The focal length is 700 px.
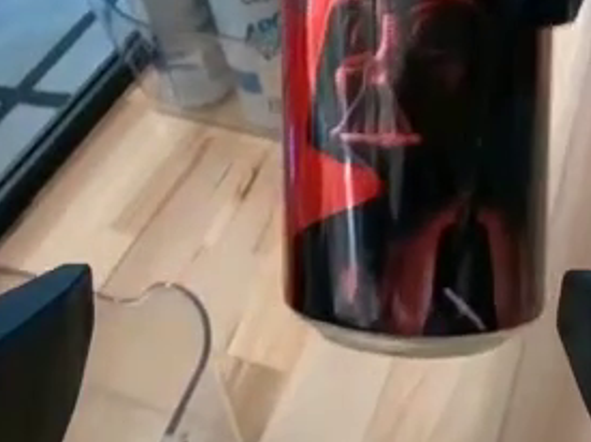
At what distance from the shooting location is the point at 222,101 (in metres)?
0.46

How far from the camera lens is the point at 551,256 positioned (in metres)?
0.36

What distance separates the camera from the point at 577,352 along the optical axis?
10.6 centimetres

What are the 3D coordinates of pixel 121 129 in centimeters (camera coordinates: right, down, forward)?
(-12.8, -6.7, 50.2)

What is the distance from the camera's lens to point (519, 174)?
15.6cm

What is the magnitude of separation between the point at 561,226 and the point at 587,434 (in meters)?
0.11

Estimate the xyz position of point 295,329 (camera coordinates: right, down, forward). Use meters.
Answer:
(0.000, 0.055, 0.359)

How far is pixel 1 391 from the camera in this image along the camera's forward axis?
0.252 feet

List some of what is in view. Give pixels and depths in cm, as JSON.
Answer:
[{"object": "sharp red can", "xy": [415, 67], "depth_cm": 14.5}]

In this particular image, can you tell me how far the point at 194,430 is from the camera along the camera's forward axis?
33.2cm

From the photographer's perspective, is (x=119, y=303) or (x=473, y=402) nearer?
(x=473, y=402)

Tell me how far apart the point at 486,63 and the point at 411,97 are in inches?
0.69

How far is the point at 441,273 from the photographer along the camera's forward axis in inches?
5.99

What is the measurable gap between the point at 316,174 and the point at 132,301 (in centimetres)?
25.8

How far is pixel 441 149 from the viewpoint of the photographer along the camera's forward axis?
14.8cm

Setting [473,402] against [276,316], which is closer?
[473,402]

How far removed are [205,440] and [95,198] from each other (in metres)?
0.20

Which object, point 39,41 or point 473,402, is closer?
point 473,402
